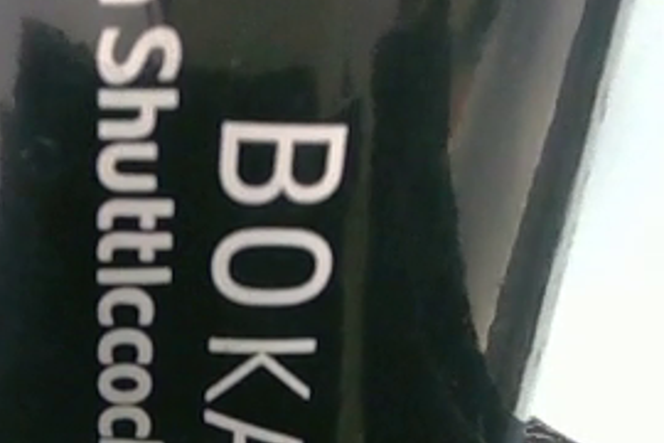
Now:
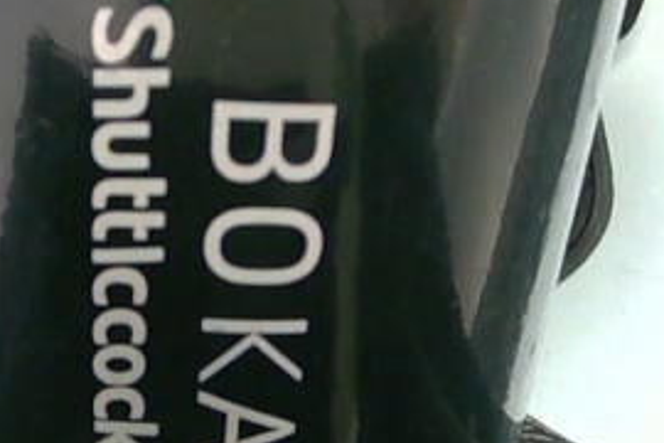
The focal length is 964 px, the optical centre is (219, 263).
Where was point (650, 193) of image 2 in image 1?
[600, 187]
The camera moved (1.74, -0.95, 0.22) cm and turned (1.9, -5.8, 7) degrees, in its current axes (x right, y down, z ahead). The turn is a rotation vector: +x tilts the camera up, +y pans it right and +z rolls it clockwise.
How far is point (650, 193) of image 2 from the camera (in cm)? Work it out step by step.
Match in image 1: (600, 187)
Lens distortion: small
Without the rotation = (600, 187) rotated by (-1.9, 5.8, -7) degrees = (705, 162)
Parallax in x = 705 − 650 = 55 px
Pixels from centre = 705 − 219 = 486 px
Depth = (focal length × move right − pixels from centre × move ahead) ÷ parallax = (964 × 1.74 − 486 × 0.22) ÷ 55 = (1677.36 − 106.92) ÷ 55 = 1570.44 ÷ 55 = 28.6 cm
